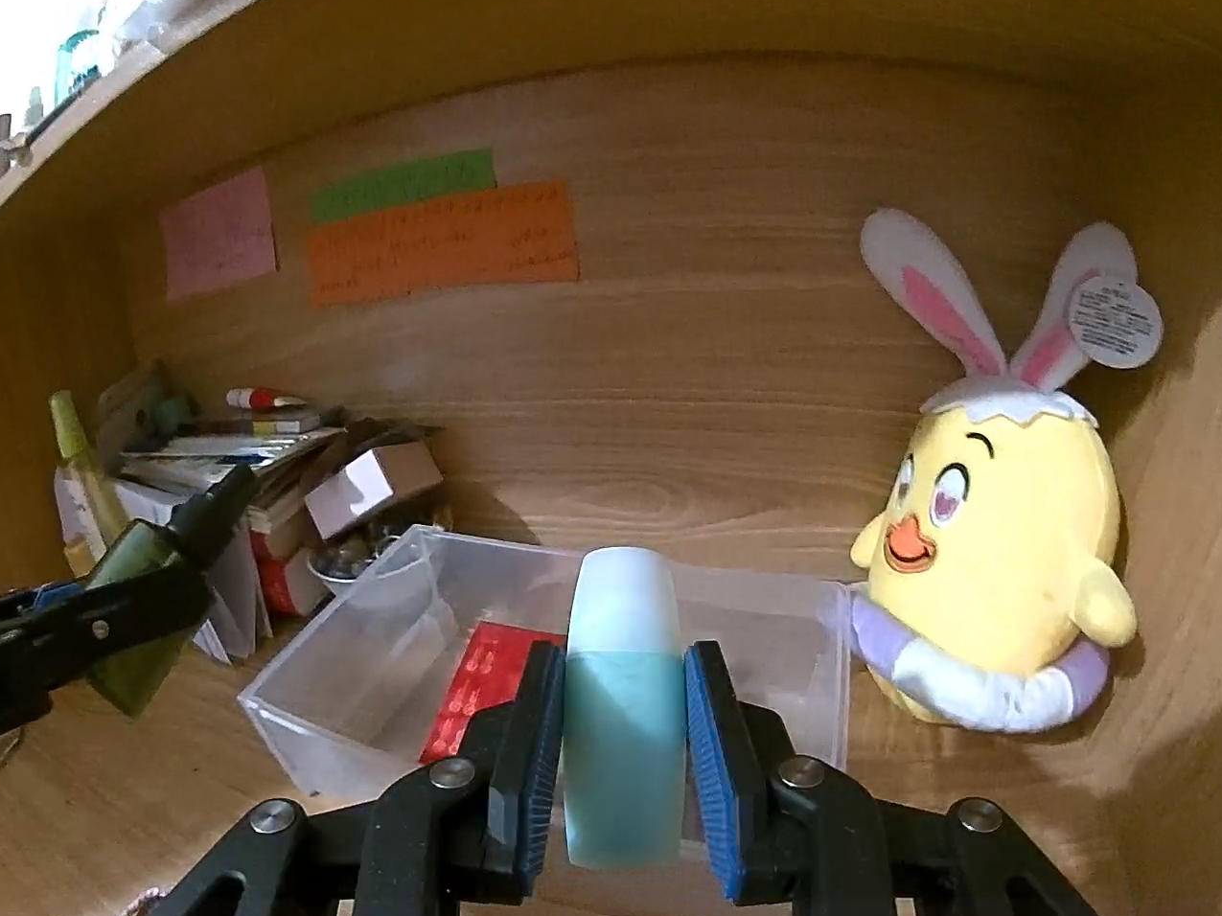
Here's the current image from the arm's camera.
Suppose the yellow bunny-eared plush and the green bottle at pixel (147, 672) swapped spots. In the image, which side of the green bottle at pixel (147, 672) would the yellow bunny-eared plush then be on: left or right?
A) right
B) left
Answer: B
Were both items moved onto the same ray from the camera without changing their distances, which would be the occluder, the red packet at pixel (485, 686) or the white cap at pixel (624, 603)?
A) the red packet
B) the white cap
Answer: B
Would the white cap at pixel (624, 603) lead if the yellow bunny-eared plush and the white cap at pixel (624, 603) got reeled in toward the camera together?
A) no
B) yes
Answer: B
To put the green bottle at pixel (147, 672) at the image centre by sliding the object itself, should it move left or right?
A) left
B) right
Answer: B
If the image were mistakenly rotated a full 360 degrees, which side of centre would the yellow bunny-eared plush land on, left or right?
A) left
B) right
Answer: B
